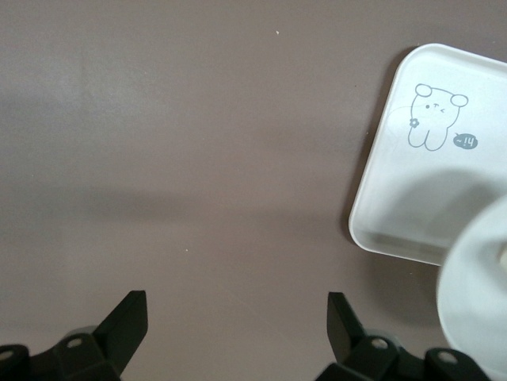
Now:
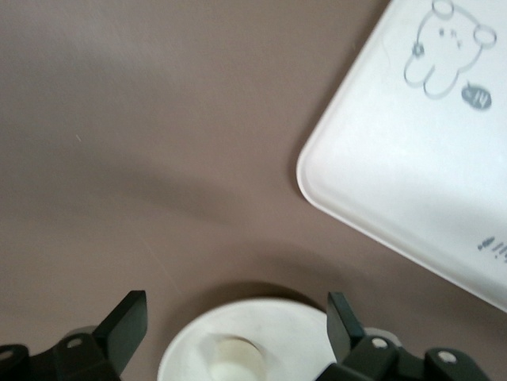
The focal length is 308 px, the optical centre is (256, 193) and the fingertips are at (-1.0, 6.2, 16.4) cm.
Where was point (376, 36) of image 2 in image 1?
[383, 124]
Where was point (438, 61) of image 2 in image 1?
[431, 126]
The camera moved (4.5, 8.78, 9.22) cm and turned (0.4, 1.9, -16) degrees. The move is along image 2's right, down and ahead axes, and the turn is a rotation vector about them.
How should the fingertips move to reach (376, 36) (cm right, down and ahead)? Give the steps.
Same point in image 1: (383, 124)
Lens distortion: small
Without the rotation = (383, 124) rotated by (-0.4, -1.9, 16) degrees = (385, 163)
Disparity in y = 163 − 36 = 127 px
Pixels from centre = 163 − 193 = -30 px
Depth = (focal length × move down − pixels from centre × move ahead) ÷ disparity = (308 × 8.78 − (-30) × 9.22) ÷ 127 = (2704.24 − (-276.6)) ÷ 127 = 2980.84 ÷ 127 = 23.5 cm
Right of the camera ≈ 9.3 cm
Down from the camera ≈ -12.2 cm
Offset = (right, down, depth) − fingertips = (9.3, -12.2, 23.5) − (-1.0, 6.2, 16.4) = (10.3, -18.4, 7.1) cm
Between the fingers? no
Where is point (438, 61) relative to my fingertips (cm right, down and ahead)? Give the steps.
Same point in image 1: (431, 126)
Lens distortion: small
Without the rotation = (431, 126) rotated by (-0.4, -1.9, 16) degrees = (429, 178)
Disparity in y = 178 − 61 = 117 px
Pixels from centre = 178 − 193 = -15 px
Depth = (focal length × move down − pixels from centre × move ahead) ÷ disparity = (308 × 8.78 − (-15) × 9.22) ÷ 117 = (2704.24 − (-138.3)) ÷ 117 = 2842.54 ÷ 117 = 24.3 cm
Right of the camera ≈ 14.6 cm
Down from the camera ≈ -10.6 cm
Offset = (right, down, depth) − fingertips = (14.6, -10.6, 24.3) − (-1.0, 6.2, 16.4) = (15.6, -16.8, 7.9) cm
Between the fingers? no
